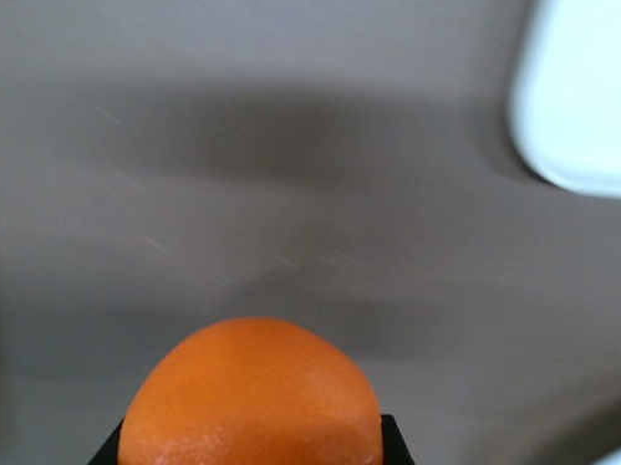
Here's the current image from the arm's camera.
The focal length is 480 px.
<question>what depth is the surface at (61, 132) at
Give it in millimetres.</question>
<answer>181 millimetres</answer>
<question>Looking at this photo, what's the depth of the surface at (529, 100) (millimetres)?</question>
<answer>185 millimetres</answer>
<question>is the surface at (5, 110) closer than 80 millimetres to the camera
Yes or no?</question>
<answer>No</answer>
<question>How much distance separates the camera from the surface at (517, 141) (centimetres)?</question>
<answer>19.4 centimetres</answer>
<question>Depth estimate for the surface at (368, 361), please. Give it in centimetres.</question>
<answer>23.3 centimetres</answer>
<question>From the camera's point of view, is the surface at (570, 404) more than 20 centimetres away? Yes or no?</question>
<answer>Yes</answer>
